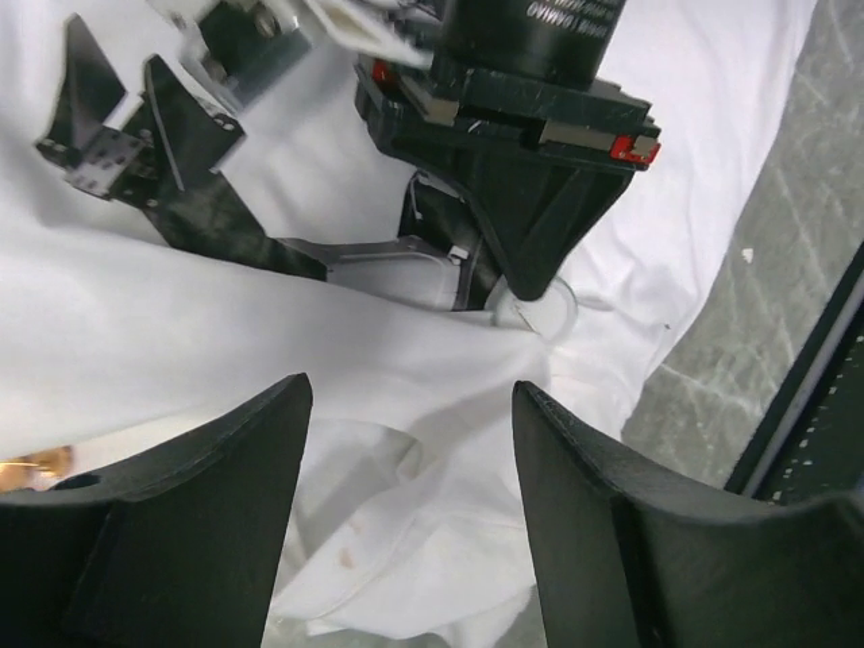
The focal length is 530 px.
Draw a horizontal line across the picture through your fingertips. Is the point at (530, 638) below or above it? below
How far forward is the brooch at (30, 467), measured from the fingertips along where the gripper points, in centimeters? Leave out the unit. 0.5
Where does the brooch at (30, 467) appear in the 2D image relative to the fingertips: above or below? below
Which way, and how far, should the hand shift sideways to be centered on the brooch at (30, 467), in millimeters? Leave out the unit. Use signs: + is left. 153
